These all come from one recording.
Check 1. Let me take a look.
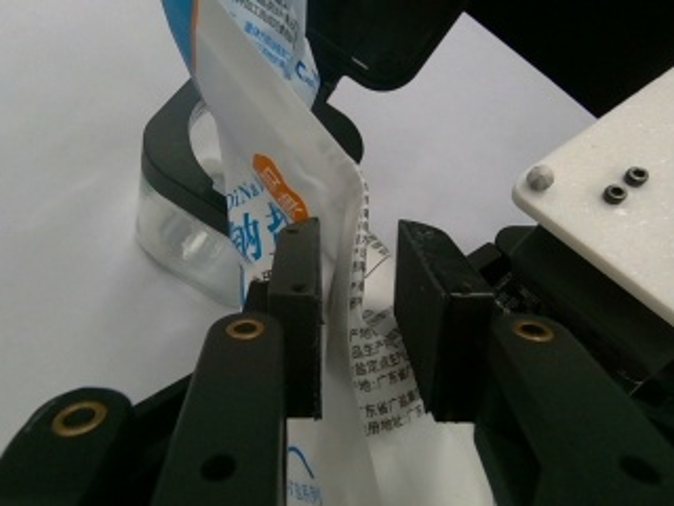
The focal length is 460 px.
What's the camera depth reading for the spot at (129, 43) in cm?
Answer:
26.6
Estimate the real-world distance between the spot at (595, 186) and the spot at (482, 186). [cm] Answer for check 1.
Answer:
22.8
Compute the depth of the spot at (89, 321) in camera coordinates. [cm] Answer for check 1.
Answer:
19.8
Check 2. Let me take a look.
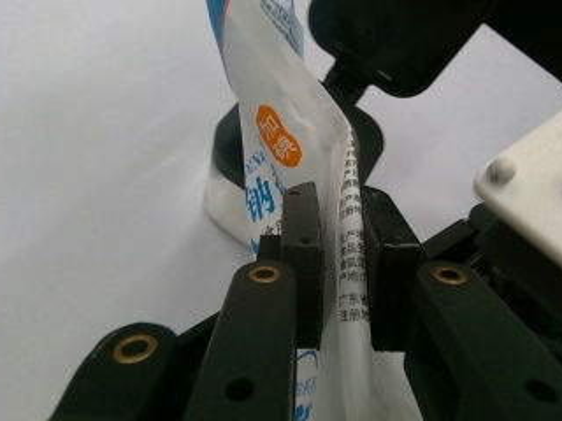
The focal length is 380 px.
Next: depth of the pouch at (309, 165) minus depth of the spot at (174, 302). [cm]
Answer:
-10.1
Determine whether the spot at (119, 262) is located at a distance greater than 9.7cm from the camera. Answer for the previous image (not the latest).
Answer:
Yes
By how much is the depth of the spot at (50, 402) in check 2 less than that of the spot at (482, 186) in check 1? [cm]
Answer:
15.3
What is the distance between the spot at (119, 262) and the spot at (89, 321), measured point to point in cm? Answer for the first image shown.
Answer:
3.1
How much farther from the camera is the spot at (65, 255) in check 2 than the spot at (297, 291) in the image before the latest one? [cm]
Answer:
13.9
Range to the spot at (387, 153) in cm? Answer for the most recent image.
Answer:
30.1
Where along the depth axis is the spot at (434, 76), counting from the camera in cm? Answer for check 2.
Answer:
18.4
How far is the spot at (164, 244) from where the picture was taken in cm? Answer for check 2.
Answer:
23.1
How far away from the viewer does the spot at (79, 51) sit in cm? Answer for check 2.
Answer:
27.0
